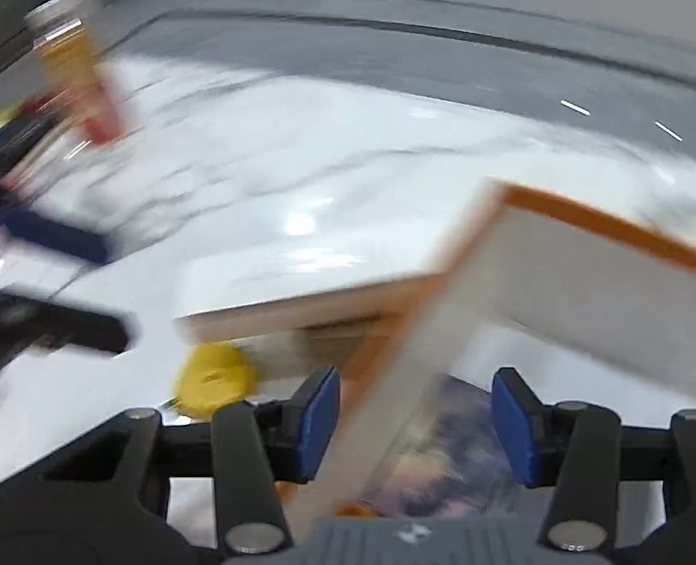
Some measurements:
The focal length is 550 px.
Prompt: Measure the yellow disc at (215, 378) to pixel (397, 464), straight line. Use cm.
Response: 12.7

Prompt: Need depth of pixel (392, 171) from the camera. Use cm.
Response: 47.0

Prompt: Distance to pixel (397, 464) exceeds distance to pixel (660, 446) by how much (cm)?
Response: 18.9

